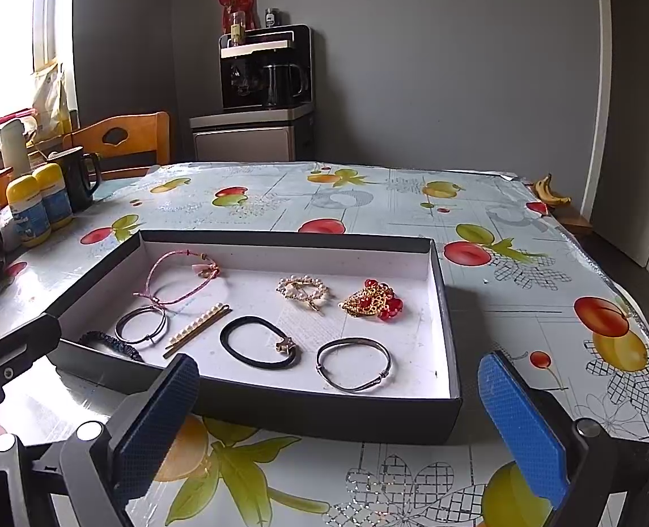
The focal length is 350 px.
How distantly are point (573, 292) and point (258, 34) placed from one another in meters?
1.424

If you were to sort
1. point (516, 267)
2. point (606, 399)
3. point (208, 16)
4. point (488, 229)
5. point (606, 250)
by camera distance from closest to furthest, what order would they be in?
point (606, 399), point (516, 267), point (488, 229), point (208, 16), point (606, 250)

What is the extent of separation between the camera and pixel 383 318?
0.828 feet

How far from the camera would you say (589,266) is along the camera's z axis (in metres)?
0.307

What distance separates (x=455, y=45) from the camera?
1123mm

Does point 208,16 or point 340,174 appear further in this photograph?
point 208,16

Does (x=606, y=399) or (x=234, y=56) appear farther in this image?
(x=234, y=56)

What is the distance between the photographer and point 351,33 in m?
1.190

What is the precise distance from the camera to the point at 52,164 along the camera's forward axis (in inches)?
17.52

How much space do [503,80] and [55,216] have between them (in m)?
1.521

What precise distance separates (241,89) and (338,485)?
4.961 ft

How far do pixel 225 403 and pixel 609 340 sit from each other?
0.285 metres

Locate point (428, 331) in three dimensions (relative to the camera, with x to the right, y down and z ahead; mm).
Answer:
(75, 49, 241)

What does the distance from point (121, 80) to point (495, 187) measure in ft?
4.528

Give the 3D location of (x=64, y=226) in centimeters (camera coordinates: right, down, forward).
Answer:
(-44.7, -6.2, 47.6)

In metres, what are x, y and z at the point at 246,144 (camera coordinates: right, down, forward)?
(-0.274, -0.414, 1.146)

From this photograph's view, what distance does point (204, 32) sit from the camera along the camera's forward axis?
1.279 metres

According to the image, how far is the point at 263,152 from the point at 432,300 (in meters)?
1.022

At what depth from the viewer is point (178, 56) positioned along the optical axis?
4.435 feet

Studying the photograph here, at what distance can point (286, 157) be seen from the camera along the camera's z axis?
45.51 inches

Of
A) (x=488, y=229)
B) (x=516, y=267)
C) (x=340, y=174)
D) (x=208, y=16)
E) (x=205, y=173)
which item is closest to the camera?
(x=516, y=267)

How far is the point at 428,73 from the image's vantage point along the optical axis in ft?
3.975

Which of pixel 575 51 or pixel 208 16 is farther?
pixel 208 16
